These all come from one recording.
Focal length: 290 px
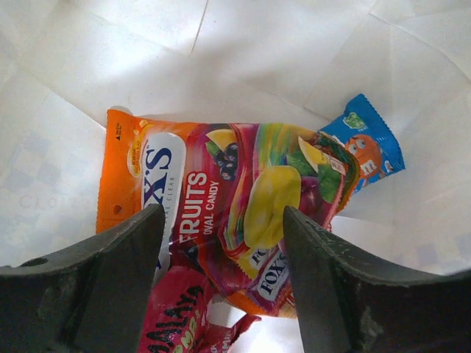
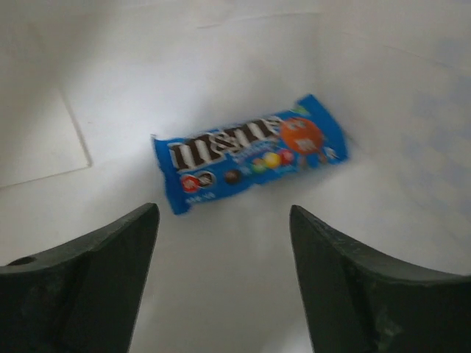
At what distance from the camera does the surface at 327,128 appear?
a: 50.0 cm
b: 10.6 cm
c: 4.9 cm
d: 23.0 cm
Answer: d
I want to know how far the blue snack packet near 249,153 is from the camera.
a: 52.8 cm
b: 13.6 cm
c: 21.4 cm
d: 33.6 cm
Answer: c
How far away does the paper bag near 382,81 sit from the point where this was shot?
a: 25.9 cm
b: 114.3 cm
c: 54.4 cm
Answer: a
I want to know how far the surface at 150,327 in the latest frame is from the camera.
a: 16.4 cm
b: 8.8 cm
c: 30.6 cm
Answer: a
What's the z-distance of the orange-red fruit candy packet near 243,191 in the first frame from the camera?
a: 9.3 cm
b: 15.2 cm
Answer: b
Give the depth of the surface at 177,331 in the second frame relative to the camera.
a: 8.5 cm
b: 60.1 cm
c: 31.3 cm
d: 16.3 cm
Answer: d
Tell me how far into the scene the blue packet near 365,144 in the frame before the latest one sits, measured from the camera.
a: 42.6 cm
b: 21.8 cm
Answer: b
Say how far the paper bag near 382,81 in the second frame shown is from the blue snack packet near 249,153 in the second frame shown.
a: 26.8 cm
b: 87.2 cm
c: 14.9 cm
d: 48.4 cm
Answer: c
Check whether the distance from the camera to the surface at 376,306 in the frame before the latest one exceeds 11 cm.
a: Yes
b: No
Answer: b
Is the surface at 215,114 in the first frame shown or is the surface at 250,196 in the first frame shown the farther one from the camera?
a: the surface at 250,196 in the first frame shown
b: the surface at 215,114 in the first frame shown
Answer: b
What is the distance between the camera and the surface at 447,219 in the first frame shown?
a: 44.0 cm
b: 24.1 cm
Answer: b
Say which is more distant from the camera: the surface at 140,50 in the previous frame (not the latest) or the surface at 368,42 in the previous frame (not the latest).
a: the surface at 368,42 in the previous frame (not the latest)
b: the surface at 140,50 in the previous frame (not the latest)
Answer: a
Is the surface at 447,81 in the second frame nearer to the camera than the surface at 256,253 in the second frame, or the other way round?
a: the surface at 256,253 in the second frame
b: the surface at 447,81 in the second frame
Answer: a
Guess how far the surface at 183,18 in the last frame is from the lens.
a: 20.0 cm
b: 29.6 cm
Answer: b
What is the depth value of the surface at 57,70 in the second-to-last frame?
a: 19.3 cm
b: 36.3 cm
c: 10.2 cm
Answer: a
